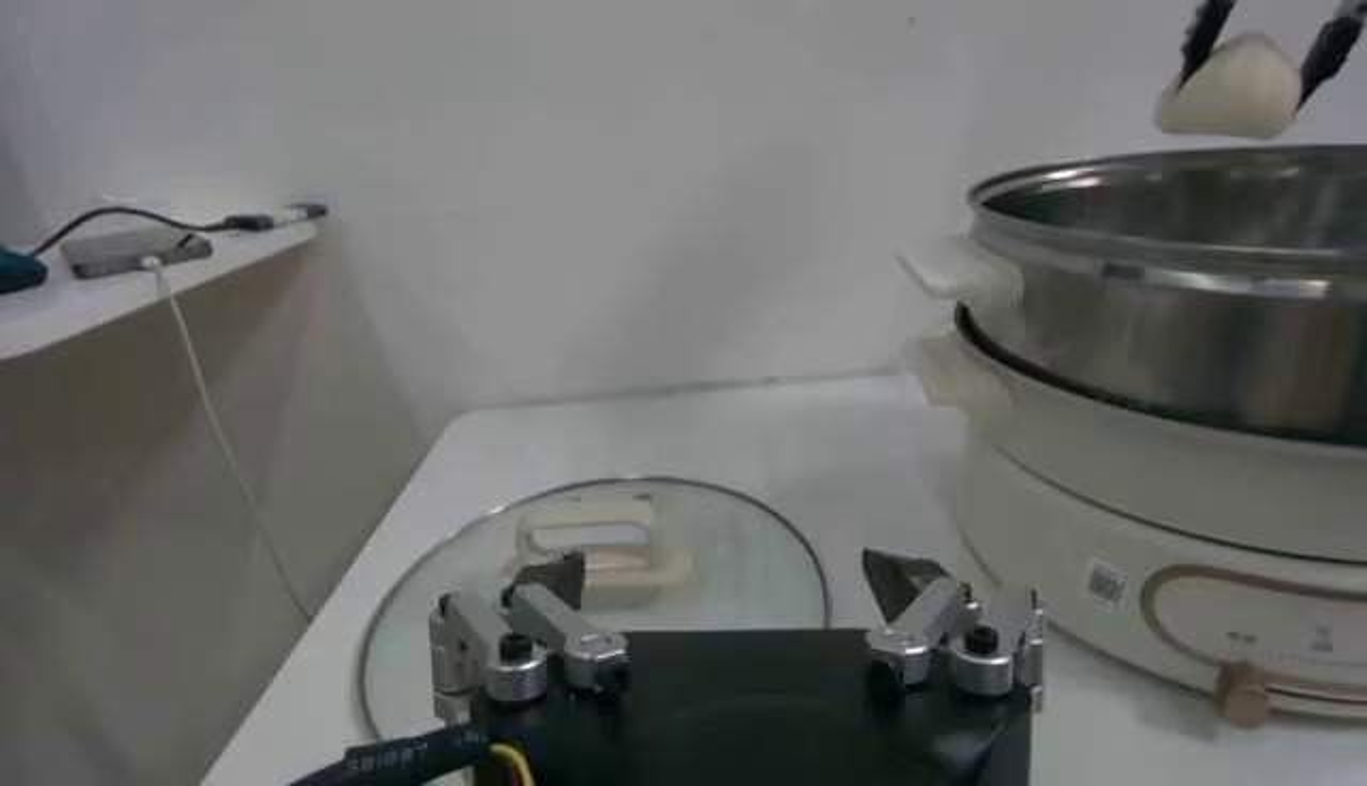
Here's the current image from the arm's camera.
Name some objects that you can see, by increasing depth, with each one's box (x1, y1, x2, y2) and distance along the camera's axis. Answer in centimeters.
- stainless steel steamer pot: [936, 145, 1367, 444], 26.4 cm
- white electric cooker: [912, 323, 1367, 726], 30.0 cm
- white wall shelf: [0, 222, 316, 361], 41.1 cm
- glass pot lid: [357, 478, 831, 737], 43.3 cm
- gray power bank: [60, 226, 211, 280], 49.0 cm

